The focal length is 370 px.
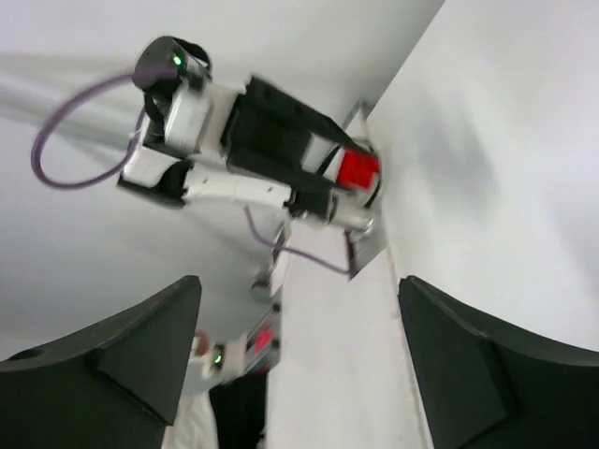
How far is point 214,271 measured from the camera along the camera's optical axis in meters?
1.513

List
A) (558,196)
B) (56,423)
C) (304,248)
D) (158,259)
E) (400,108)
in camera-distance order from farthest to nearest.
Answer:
(158,259), (304,248), (400,108), (558,196), (56,423)

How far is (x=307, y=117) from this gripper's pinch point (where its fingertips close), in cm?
21.7

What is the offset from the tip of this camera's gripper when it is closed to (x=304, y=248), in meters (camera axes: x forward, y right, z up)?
(0.857, -0.002, -0.031)

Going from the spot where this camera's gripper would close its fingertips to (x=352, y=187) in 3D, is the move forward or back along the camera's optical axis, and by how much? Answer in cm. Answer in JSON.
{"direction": "forward", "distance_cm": 20.7}

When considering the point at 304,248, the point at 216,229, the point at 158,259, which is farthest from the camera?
the point at 158,259

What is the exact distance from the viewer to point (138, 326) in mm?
93

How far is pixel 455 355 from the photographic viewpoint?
9.7 cm

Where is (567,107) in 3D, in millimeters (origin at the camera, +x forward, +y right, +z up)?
(381, 273, 128)

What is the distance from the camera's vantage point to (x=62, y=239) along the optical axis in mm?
1322

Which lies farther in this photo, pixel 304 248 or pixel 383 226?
pixel 304 248

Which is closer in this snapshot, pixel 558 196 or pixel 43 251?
pixel 558 196

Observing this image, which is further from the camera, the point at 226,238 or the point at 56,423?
the point at 226,238

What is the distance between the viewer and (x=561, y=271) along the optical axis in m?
0.348

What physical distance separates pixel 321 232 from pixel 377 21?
48.1cm

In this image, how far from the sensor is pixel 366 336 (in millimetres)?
624

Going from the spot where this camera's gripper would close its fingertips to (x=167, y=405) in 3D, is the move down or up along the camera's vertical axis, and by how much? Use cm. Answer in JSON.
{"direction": "down", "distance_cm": 3.2}

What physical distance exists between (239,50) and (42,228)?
3.240 feet

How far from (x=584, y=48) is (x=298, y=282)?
2.525 ft

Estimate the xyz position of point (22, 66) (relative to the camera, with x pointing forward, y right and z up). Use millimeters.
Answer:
(806, -627, 359)

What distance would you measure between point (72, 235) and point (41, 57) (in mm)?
695

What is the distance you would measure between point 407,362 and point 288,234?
0.699 metres

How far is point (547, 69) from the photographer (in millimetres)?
415

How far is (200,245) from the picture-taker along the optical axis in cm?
136.8

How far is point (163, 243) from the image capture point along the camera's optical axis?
1348 millimetres

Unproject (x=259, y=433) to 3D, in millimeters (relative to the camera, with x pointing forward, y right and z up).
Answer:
(1016, -130, -569)

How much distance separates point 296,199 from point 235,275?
3.201 ft
